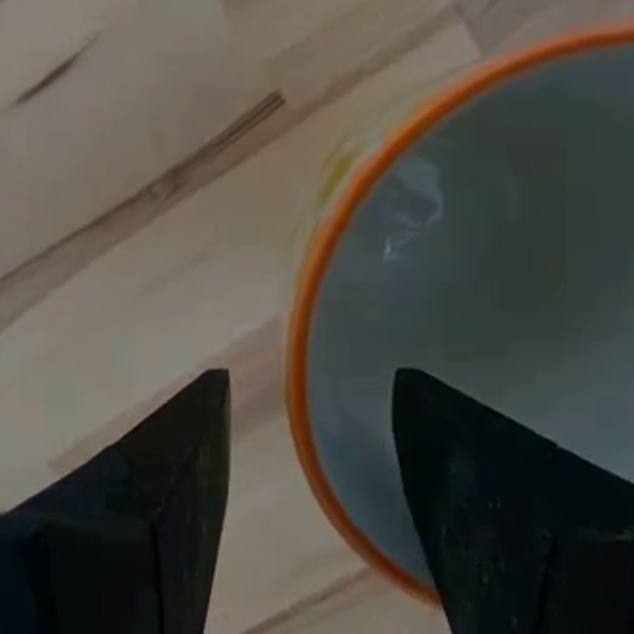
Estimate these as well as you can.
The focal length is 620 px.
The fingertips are 8.1 centimeters off the table.
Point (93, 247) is 0.0 centimeters above the table.
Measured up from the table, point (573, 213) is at 2.0 centimeters.
